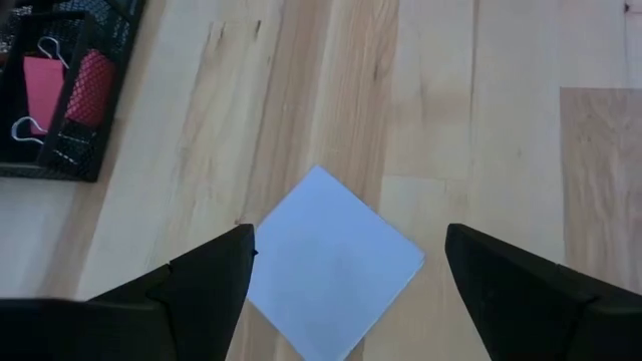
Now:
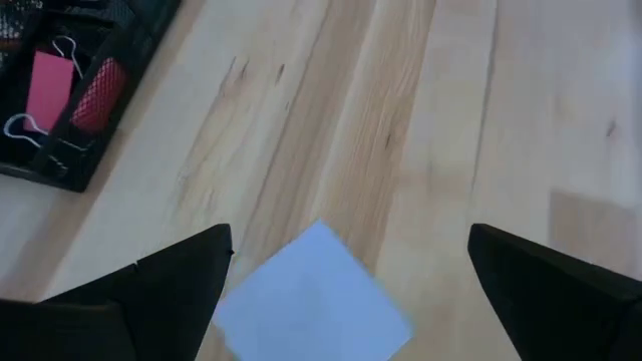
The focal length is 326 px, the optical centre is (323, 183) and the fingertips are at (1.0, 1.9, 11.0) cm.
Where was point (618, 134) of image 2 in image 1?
[636, 11]
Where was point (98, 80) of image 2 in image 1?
[84, 72]
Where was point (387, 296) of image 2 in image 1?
[393, 229]
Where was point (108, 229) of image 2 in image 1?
[123, 212]
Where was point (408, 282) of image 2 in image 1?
[413, 212]
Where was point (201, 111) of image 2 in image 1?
[188, 84]
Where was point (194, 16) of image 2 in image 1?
out of view
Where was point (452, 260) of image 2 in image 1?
[456, 183]
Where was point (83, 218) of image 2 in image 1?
[100, 207]
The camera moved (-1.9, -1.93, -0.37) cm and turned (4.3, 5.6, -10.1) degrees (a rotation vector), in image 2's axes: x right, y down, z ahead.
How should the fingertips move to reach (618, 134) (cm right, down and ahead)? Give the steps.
In image 1: (636, 11)
Lens distortion: small
Without the rotation = (636, 11) rotated by (-4.3, -5.6, 10.1) degrees = (592, 102)
Shift in y = 102 − 134 = -32 px
Pixels from centre = 102 − 183 = -81 px
Depth = (focal length × move down − pixels from centre × move ahead) ÷ shift = (326 × (-1.93) − (-81) × (-0.37)) ÷ (-32) = (-629.18 − 29.97) ÷ (-32) = -659.15 ÷ (-32) = 20.6 cm
Right of the camera ≈ 18.9 cm
Down from the camera ≈ -3.1 cm
From the fingertips = (right, down, depth) − fingertips = (18.9, -3.1, 20.6) − (1.0, 1.9, 11.0) = (17.9, -5.0, 9.6) cm
Would closing now pinch that exact spot? no
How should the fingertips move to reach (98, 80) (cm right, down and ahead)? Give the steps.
In image 1: (84, 72)
Lens distortion: small
Without the rotation = (84, 72) rotated by (-4.3, -5.6, 10.1) degrees = (62, 47)
Shift in x = 62 − 98 = -36 px
Pixels from centre = 62 − 323 = -261 px
Depth = (focal length × move right − pixels from centre × move ahead) ÷ shift = (326 × (-1.9) − (-261) × (-0.37)) ÷ (-36) = (-619.4 − 96.57) ÷ (-36) = -715.97 ÷ (-36) = 19.9 cm
Right of the camera ≈ -13.9 cm
Down from the camera ≈ -6.4 cm
From the fingertips = (right, down, depth) − fingertips = (-13.9, -6.4, 19.9) − (1.0, 1.9, 11.0) = (-14.9, -8.3, 8.9) cm
Would closing now pinch that exact spot? no
